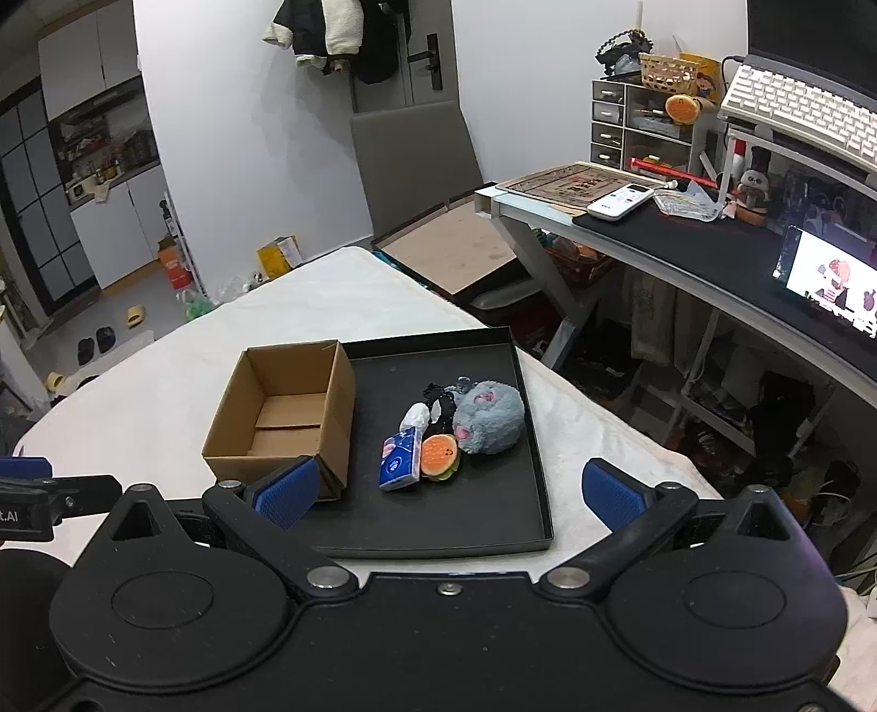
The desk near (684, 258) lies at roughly 383 millimetres from the camera.
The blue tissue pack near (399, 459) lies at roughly 446 millimetres from the camera.
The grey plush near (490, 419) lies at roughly 444 millimetres from the camera.
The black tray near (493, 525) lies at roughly 412 millimetres from the camera.
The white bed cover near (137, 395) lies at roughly 625 millimetres from the camera.
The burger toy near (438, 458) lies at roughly 450 millimetres from the camera.
